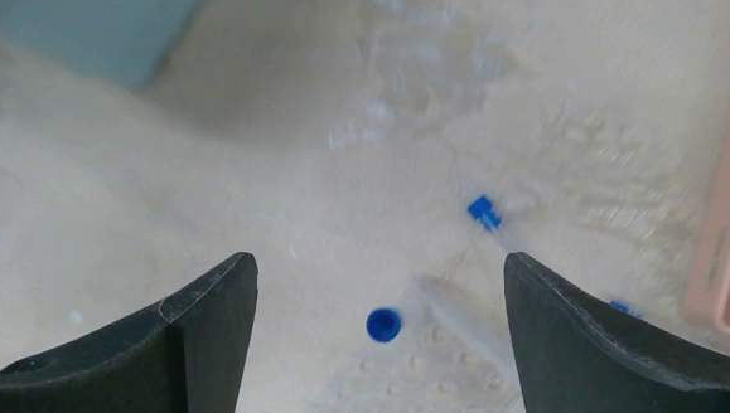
Q1. Tell me how far into the scene the spot at (615, 150) sits, measured from the camera. Roughly is fine.
A1. 0.29m

Q2. Tell me how far into the scene the spot at (695, 199) sits, measured from the camera. Roughly is fine.
A2. 0.28m

Q3. Tell me how far into the scene the spot at (440, 155) sits, measured from the camera. Roughly is fine.
A3. 0.31m

Q4. Tell me how far into the scene the spot at (603, 110) sits, measured from the camera. Roughly is fine.
A4. 0.29m

Q5. Tell me how far into the scene the spot at (271, 374) sits, measured from the camera. Roughly is fine.
A5. 0.30m

Q6. Tell me how far into the scene the spot at (348, 164) sits, measured from the camera. Roughly is fine.
A6. 0.31m

Q7. What's the camera depth reading for the spot at (593, 174)? Roughly is fine.
A7. 0.29m

